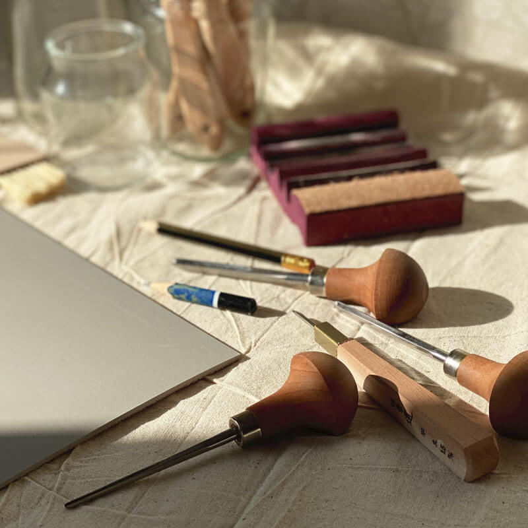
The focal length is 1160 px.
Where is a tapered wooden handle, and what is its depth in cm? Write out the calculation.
Location: (423, 413)
Endpoints: (338, 346), (492, 470)
Apparent size = sqrt((492 - 338)**2 + (470 - 346)**2) = 198 px
True size ~ 7.2 cm
Depth = focal length * true size / apparent size = 1160 * 7.2 / 198 = 42.2 cm
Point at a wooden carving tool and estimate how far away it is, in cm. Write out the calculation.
Location: (272, 415)
Endpoints: (65, 506), (352, 377)
Apparent size = sqrt((352 - 65)**2 + (506 - 377)**2) = 315 px
True size ~ 11.6 cm
Depth = focal length * true size / apparent size = 1160 * 11.6 / 315 = 42.7 cm
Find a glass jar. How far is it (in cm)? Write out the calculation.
Location: (100, 102)
Endpoints: (91, 20), (111, 189)
Apparent size = sqrt((111 - 91)**2 + (189 - 20)**2) = 170 px
True size ~ 9.7 cm
Depth = focal length * true size / apparent size = 1160 * 9.7 / 170 = 66.2 cm
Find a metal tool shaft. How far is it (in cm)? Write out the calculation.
Location: (159, 465)
Endpoints: (65, 506), (238, 432)
Apparent size = sqrt((238 - 65)**2 + (506 - 432)**2) = 188 px
True size ~ 6.8 cm
Depth = focal length * true size / apparent size = 1160 * 6.8 / 188 = 42.0 cm
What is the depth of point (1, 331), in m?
0.49
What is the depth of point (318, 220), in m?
0.55
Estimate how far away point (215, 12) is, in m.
0.60
